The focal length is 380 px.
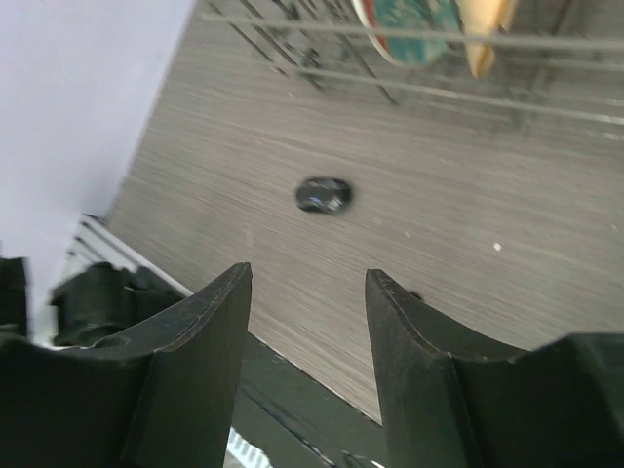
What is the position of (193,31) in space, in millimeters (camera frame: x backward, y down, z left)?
(-625, -333, 198)

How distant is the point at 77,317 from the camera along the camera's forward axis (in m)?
0.392

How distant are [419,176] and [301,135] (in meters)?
0.160

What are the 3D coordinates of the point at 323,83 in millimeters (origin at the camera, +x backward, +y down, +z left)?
(-458, -181, -12)

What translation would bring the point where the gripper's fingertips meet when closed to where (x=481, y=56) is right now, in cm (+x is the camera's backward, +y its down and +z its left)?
(-8.0, -12.6, -10.5)

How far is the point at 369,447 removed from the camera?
13.75 inches

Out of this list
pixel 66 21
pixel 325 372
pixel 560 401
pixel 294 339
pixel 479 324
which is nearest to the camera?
pixel 560 401

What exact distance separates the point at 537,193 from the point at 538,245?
0.043m

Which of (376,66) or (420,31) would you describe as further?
(376,66)

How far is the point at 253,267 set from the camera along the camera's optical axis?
46.2 centimetres

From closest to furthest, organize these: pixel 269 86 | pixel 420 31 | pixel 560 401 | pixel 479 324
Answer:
pixel 560 401 → pixel 420 31 → pixel 479 324 → pixel 269 86

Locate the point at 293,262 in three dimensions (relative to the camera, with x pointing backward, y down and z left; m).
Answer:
(-0.432, 0.033, 0.022)

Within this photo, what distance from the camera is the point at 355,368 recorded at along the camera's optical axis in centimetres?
37.1

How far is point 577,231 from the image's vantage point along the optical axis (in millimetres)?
296

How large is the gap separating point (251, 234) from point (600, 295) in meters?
0.352

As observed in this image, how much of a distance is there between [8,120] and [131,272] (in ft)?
0.946

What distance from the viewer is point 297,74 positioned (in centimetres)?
48.3

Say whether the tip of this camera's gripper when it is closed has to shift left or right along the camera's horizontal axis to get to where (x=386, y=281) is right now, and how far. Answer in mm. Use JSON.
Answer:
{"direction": "right", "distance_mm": 27}

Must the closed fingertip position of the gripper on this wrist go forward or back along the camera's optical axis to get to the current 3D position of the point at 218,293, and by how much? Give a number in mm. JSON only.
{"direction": "back", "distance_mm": 38}

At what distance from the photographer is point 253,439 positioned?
0.416 m

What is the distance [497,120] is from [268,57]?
1.036 feet

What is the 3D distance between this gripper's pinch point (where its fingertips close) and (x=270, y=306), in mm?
299

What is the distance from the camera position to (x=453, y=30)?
0.247 metres

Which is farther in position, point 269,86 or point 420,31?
point 269,86

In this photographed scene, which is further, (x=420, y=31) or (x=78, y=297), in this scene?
(x=78, y=297)

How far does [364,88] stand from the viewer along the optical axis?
0.426 meters
